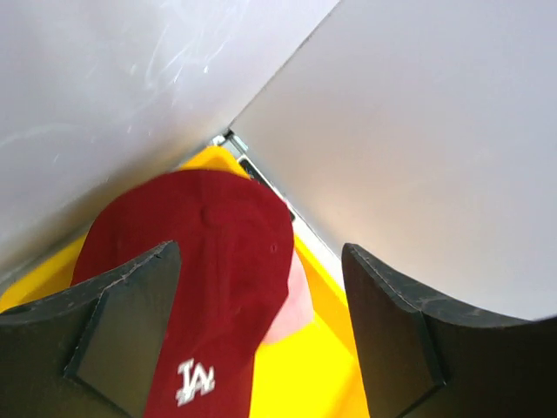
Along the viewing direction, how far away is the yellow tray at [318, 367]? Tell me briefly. 42.9 centimeters from the camera.
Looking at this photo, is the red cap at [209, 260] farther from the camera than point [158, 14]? Yep
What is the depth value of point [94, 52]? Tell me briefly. Estimated at 11.5 centimeters.
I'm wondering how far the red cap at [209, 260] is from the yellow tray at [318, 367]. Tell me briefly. Best guess: 27.6 centimeters.
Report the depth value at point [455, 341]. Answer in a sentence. The depth is 5.7 centimeters.
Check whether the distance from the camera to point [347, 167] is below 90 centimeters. Yep
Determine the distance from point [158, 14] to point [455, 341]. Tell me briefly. approx 13.5 centimeters
